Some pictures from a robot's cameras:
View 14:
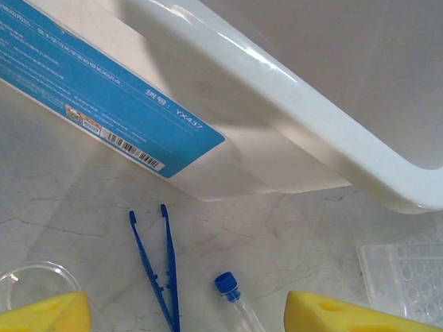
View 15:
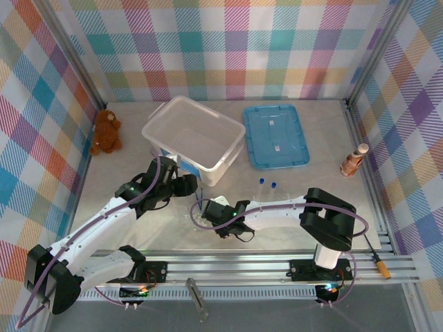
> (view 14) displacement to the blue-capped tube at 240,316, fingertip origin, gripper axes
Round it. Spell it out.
Four centimetres to the right, thirteen centimetres down, eleven centimetres forward.
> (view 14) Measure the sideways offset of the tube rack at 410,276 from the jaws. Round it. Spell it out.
Twenty-three centimetres to the right.
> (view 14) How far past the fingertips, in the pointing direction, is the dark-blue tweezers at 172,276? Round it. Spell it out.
Eleven centimetres.
